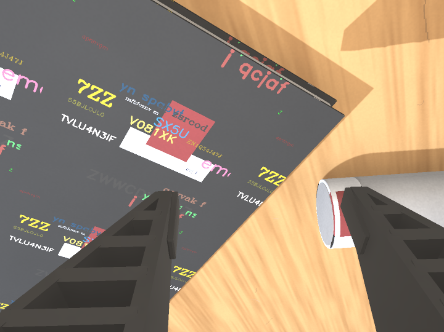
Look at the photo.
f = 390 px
How far off is the spot at pixel x=443, y=121 from the book at x=137, y=129? Report lengths in m.

It's about 0.106 metres.

In this picture, how far from the camera is the battery at x=395, y=187? Report lengths in m.

The camera is 0.136 metres from the battery at x=395, y=187.

checking depth order, the spot at pixel x=216, y=294 or the book at x=137, y=129 nearer the camera?

Closer: the book at x=137, y=129

How far away does the spot at pixel x=191, y=193 sit from the point where this was shot? Report lengths in m.

The camera is 0.140 metres from the spot at pixel x=191, y=193.

